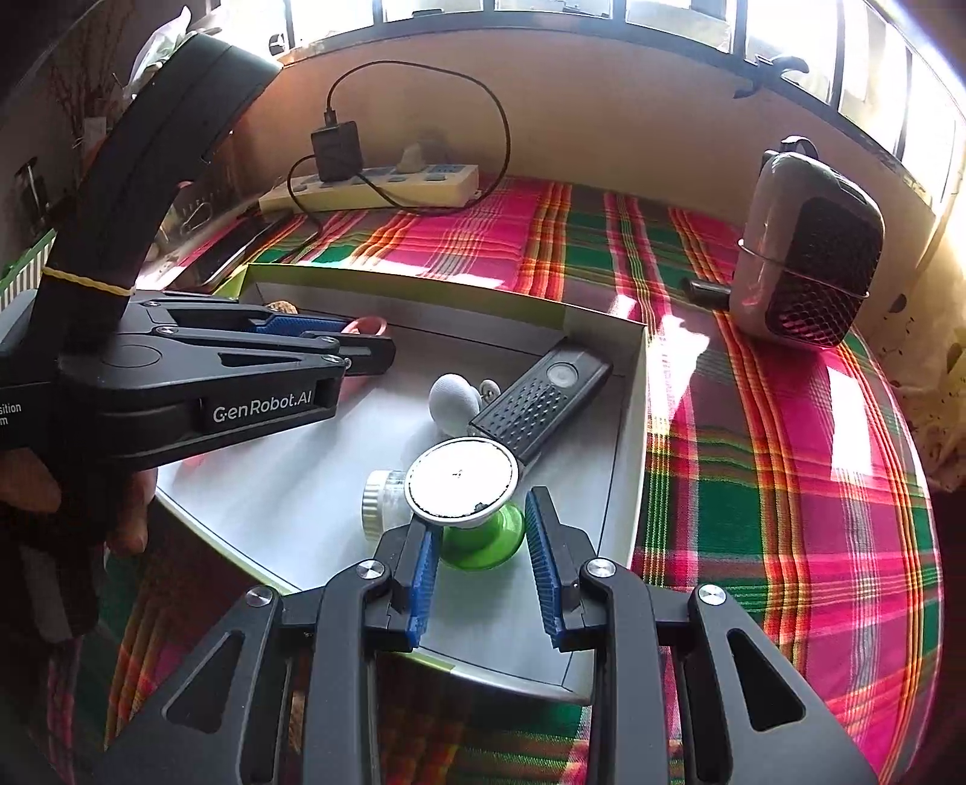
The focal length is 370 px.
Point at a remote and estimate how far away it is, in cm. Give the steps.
Location: (568, 374)
Edges: (518, 379), (564, 422)
Apparent size = sqrt((564 - 518)^2 + (422 - 379)^2) = 63 px
Actual size: about 2.5 cm
Depth = focal length * actual size / apparent size = 370 * 2.5 / 63 = 14.7 cm
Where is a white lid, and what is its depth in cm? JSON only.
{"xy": [460, 480], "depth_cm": 10.4}
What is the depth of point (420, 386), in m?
0.174
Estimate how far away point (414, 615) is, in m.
0.070
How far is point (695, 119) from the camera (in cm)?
26.6
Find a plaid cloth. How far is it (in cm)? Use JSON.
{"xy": [786, 489], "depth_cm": 13.6}
